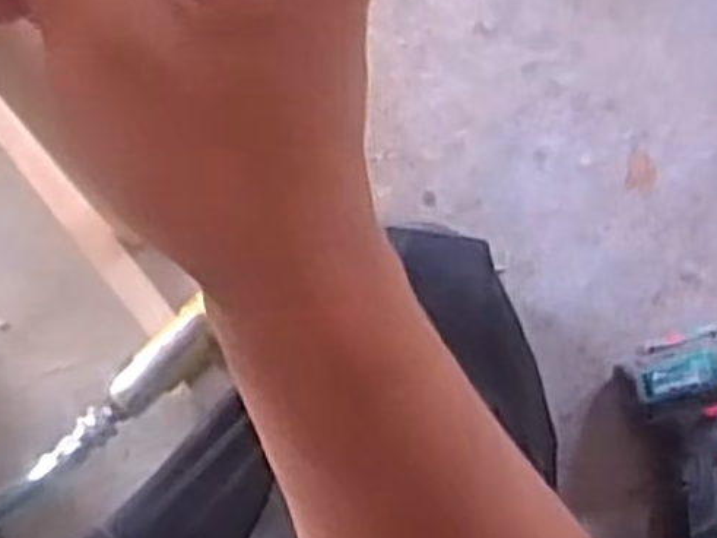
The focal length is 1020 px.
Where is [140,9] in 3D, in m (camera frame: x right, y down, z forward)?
(-0.041, -0.050, 0.208)

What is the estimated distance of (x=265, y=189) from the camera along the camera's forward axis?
219 millimetres

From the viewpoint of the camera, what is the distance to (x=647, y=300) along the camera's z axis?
0.84 metres

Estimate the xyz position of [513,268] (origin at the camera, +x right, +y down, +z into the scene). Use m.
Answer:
(0.129, 0.000, 0.836)

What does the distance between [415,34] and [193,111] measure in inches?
25.66

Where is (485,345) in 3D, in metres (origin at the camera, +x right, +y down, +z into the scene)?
(0.081, 0.048, 0.636)

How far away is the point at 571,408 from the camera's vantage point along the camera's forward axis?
0.83m

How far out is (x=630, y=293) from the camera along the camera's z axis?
0.84 m

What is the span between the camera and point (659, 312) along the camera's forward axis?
838mm

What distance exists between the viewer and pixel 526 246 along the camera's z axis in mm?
837

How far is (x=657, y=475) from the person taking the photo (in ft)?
2.63

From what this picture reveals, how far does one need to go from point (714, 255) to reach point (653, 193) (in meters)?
0.07

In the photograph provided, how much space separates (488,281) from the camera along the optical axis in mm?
692

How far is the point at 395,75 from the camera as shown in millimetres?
840
